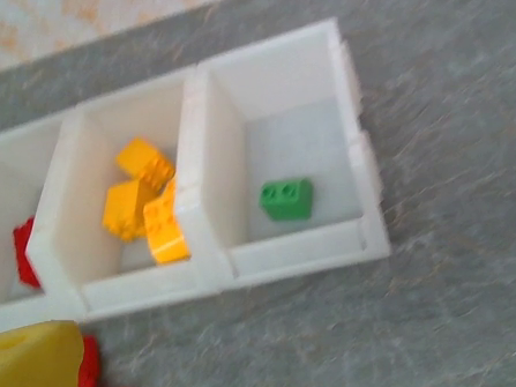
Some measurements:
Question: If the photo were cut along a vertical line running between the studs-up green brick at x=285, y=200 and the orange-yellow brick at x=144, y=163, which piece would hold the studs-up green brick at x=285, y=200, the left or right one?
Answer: right

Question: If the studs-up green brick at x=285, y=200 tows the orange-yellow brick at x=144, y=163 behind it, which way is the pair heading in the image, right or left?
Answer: right

